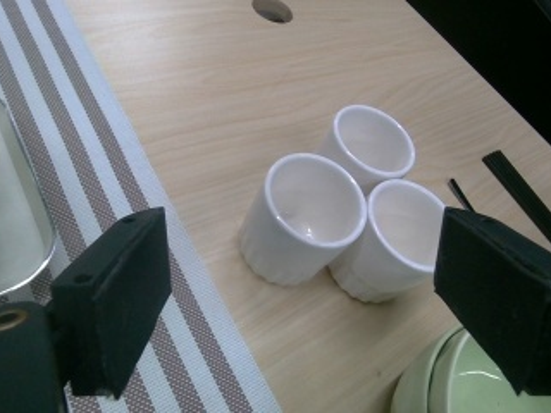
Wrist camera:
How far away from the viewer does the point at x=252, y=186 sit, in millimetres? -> 289mm.
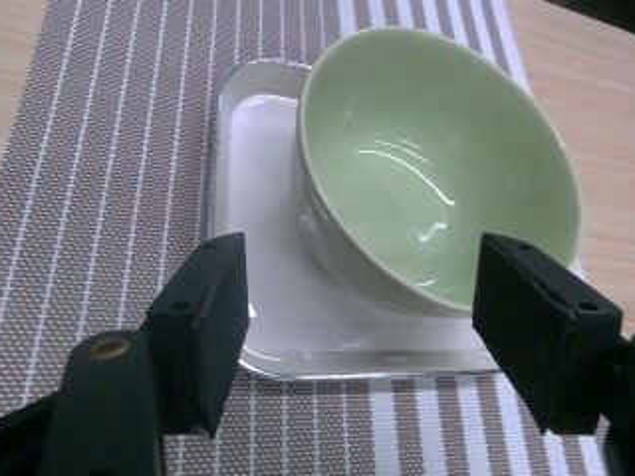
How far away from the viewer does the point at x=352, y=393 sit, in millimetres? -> 182mm.
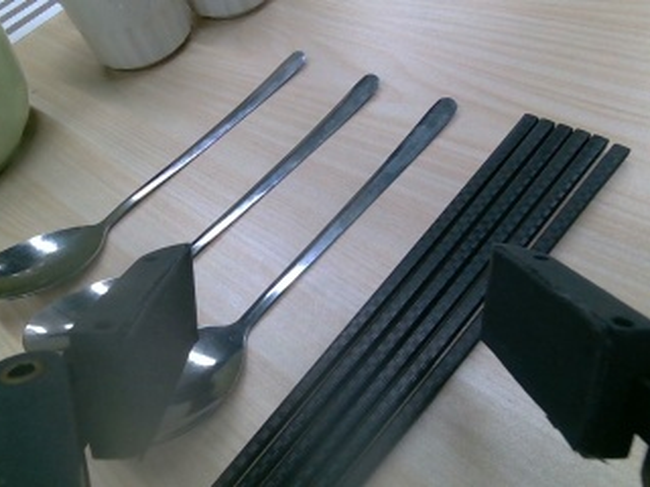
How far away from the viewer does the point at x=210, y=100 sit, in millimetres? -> 227mm.
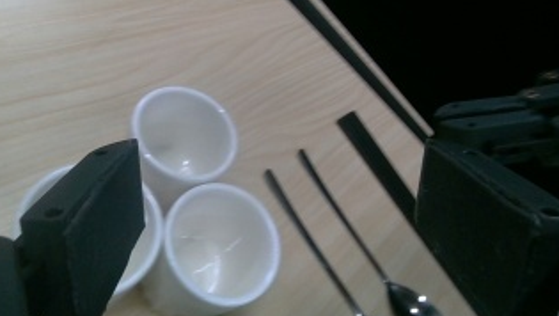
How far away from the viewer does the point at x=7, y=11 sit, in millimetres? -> 266mm.
